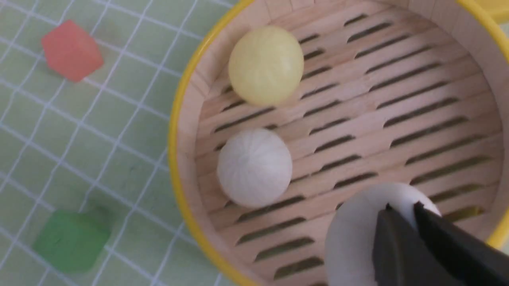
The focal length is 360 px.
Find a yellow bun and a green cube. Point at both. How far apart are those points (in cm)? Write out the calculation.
Yellow bun: pixel (265, 66), depth ≈ 27.3 cm
Green cube: pixel (73, 236), depth ≈ 30.4 cm
Offset in the image plane ≈ 21.1 cm
Depth offset = 30.4 − 27.3 = 3.1 cm
Straight-line distance = √(offset in the image plane² + depth offset²) = √(21.1² + 3.1²) = 21.3 cm
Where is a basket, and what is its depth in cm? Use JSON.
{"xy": [393, 116], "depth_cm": 27.3}
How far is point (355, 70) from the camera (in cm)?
28.6
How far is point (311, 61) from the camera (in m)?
0.298
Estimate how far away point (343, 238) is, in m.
0.129
